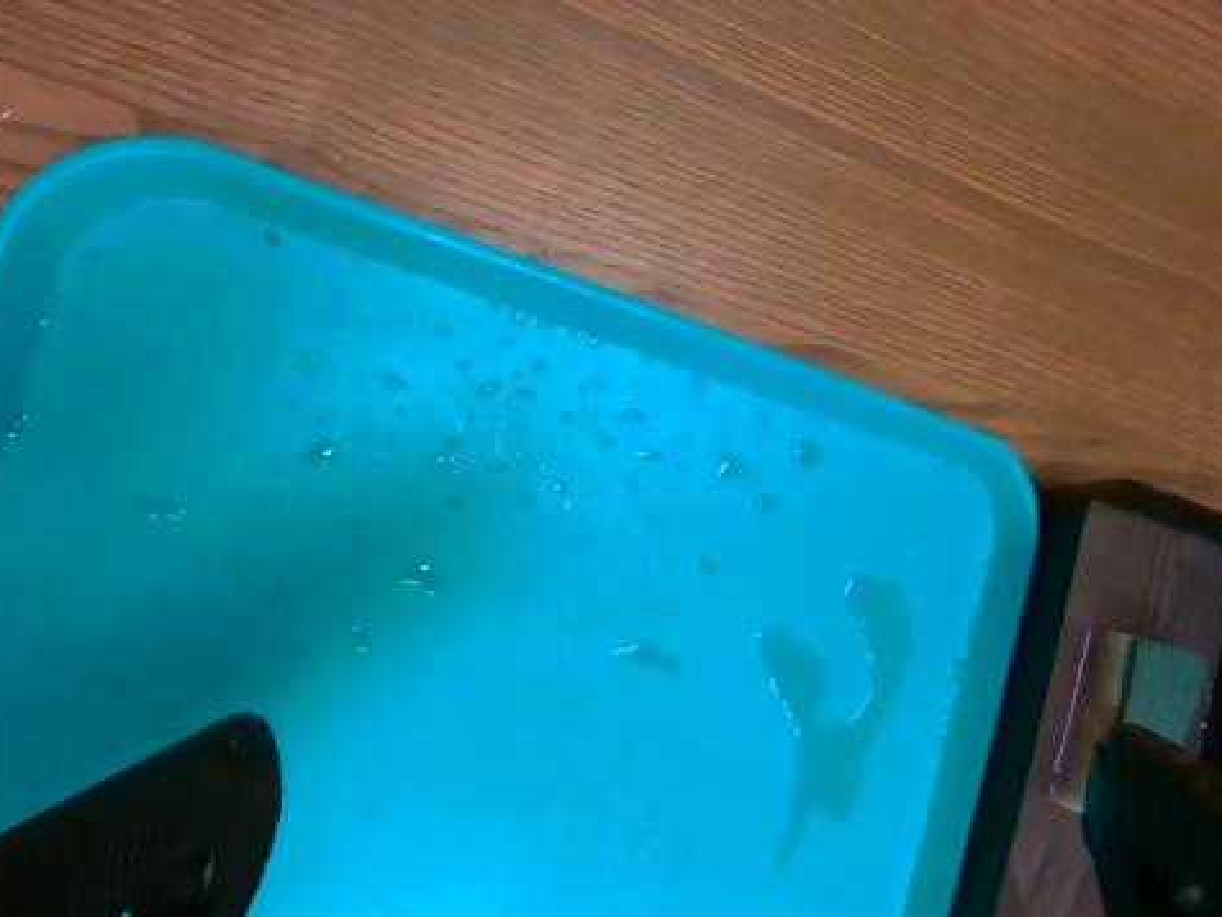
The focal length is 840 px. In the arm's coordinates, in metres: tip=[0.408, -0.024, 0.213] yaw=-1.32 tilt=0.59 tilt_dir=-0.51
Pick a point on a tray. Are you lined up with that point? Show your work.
Tray: pixel (358, 486)
Going straight down, the gripper lands at: (420, 535)
Error right in the picture ≈ -0.021 m
Error up in the picture ≈ 0.018 m
Picture right, in the arm's axes = (cos(yaw), sin(yaw)) = (cos(-1.32), sin(-1.32)) = (0.248, -0.969)
Picture up, in the arm's axes = (-sin(yaw), cos(yaw)) = (0.969, 0.248)
Move = error right × picture right + error up × picture up = -0.021 × (0.248, -0.969) + 0.018 × (0.969, 0.248) = (0.012, 0.025) m
Target = tip + move = (0.408, -0.024) + (0.012, 0.025) = (0.420, 0.001) m
Length of the move = √(0.012² + 0.025²) = 0.028 m
Lined up (within 0.02 m)? 0.028 ≥ 0.02, so no
